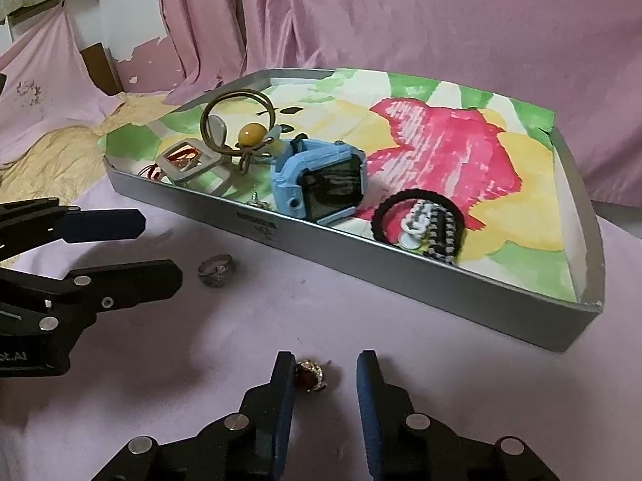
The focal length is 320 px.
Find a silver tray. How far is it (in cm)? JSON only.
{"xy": [423, 275], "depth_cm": 12.5}
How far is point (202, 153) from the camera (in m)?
0.189
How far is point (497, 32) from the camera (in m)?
0.546
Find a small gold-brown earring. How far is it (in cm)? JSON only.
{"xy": [313, 376], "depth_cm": 11.9}
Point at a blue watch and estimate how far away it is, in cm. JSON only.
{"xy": [320, 179], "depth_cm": 15.5}
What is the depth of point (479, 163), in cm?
22.1
